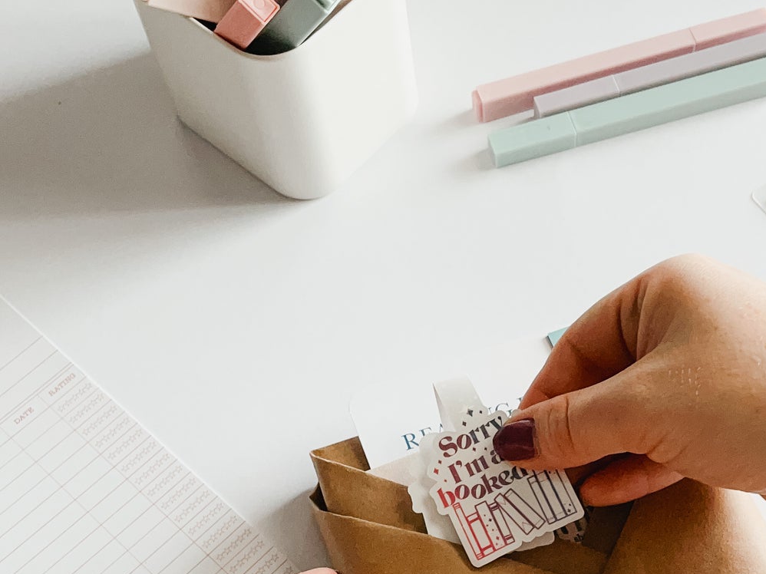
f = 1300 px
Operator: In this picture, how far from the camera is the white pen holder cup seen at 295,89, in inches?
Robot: About 17.6 in from the camera.
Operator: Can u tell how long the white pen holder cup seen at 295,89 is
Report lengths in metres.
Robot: Approximately 0.086 m.
